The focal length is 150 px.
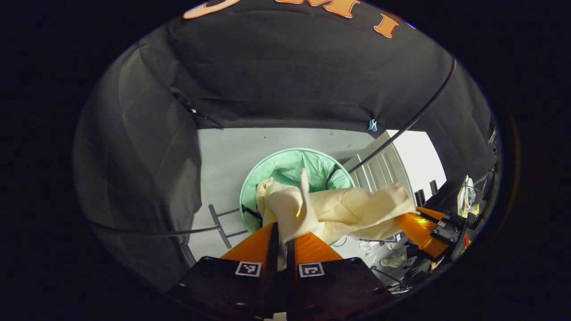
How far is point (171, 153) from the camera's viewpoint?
662mm

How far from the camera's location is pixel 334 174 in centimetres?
49.5

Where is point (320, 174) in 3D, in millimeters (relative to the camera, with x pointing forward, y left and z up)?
(539, -135, -53)

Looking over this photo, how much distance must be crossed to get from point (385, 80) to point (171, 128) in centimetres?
137.0

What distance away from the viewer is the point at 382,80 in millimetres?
599

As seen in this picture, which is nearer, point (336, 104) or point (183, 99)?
point (183, 99)

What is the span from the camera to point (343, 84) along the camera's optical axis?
694mm

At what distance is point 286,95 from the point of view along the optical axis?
80.3 centimetres

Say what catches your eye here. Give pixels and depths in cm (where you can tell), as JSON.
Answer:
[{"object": "mint-green laundry hamper", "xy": [276, 167], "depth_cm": 53.3}, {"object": "thin black cable", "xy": [402, 130]}, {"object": "grey floor", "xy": [232, 151], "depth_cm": 103.3}, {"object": "cream garment", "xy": [339, 209]}]

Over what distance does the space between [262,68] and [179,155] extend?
30.36 inches

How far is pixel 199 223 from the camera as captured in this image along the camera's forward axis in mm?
780

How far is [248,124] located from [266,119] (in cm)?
15.5

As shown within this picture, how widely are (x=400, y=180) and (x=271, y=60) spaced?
0.844 m

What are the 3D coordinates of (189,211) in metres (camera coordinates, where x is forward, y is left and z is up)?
(0.791, 0.677, -0.399)

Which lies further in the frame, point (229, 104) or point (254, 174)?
point (229, 104)

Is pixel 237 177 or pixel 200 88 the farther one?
pixel 237 177

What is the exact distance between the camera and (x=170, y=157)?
647 millimetres

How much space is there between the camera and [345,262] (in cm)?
6.0
